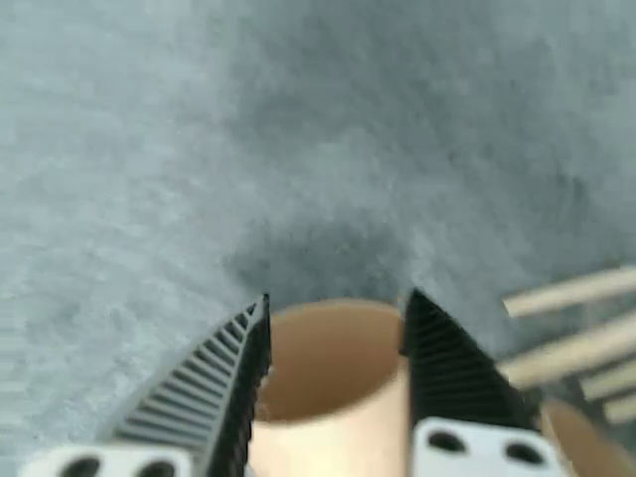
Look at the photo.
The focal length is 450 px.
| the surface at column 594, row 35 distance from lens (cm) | 16.2 |
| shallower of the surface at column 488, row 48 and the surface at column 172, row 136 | surface at column 488, row 48 |
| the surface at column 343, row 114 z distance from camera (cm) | 18.0 |
